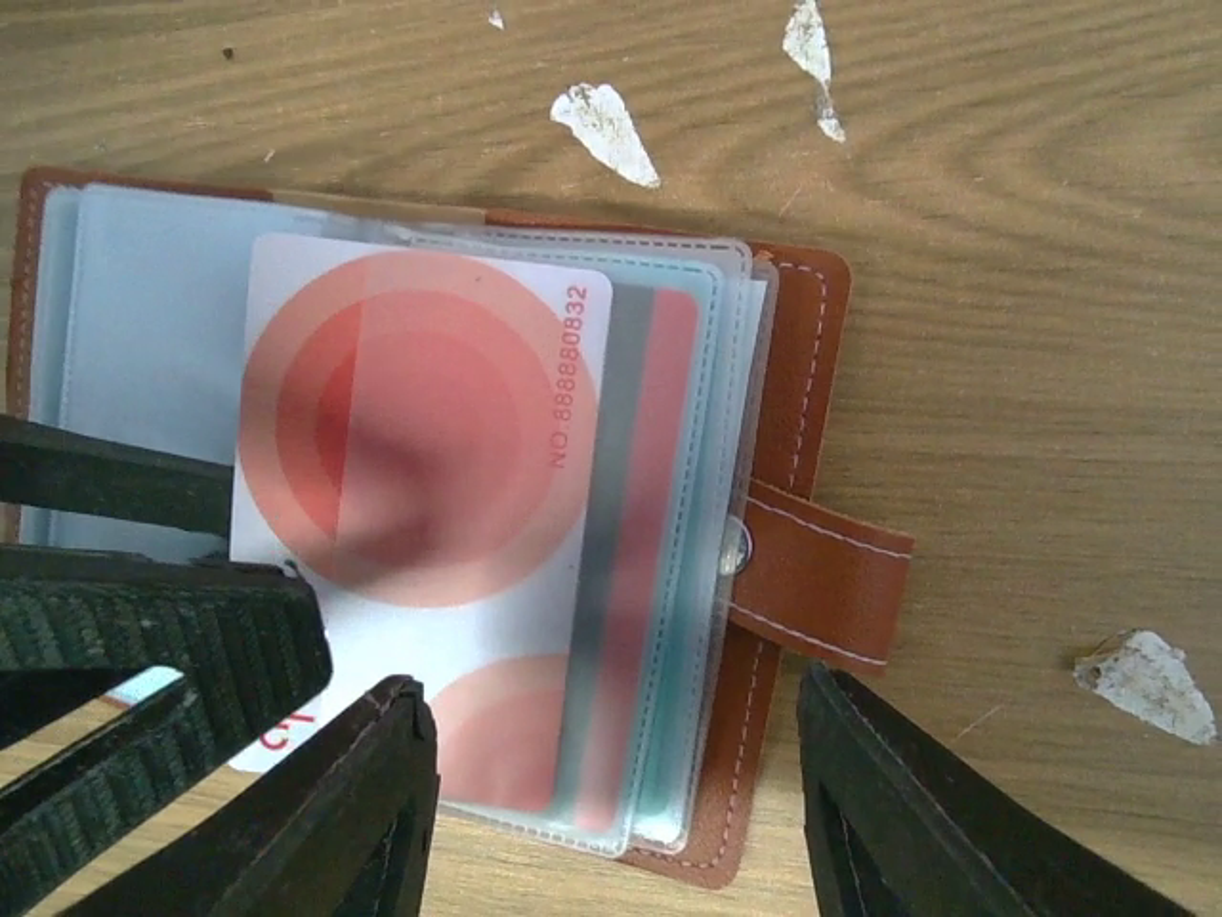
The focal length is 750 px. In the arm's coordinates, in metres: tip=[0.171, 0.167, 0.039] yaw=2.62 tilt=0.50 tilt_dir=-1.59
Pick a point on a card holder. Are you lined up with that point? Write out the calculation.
Card holder: at (821, 581)
Spot straight below the gripper: (646, 678)
Error right in the picture ≈ 0.026 m
Error up in the picture ≈ 0.015 m
Picture right, in the arm's axes = (cos(yaw), sin(yaw)) = (cos(2.62), sin(2.62)) = (-0.867, 0.498)
Picture up, in the arm's axes = (-sin(yaw), cos(yaw)) = (-0.498, -0.867)
Move = error right × picture right + error up × picture up = 0.026 × (-0.867, 0.498) + 0.015 × (-0.498, -0.867) = (-0.030, 0.000) m
New position = tip + move = (0.171, 0.167) + (-0.030, 0.000) = (0.141, 0.167) m
Length of the move = √((-0.030)² + 0.000²) = 0.030 m
Lined up (within 0.02 m)? 0.030 ≥ 0.02, so no
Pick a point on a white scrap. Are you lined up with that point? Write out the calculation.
White scrap: at (1138, 673)
Spot straight below the gripper: (646, 678)
Error right in the picture ≈ 0.071 m
Error up in the picture ≈ 0.001 m
Picture right, in the arm's axes = (cos(yaw), sin(yaw)) = (cos(2.62), sin(2.62)) = (-0.867, 0.498)
Picture up, in the arm's axes = (-sin(yaw), cos(yaw)) = (-0.498, -0.867)
Move = error right × picture right + error up × picture up = 0.071 × (-0.867, 0.498) + 0.001 × (-0.498, -0.867) = (-0.062, 0.034) m
New position = tip + move = (0.171, 0.167) + (-0.062, 0.034) = (0.109, 0.201) m
Length of the move = √((-0.062)² + 0.034²) = 0.071 m
Lined up (within 0.02 m)? 0.071 ≥ 0.02, so no
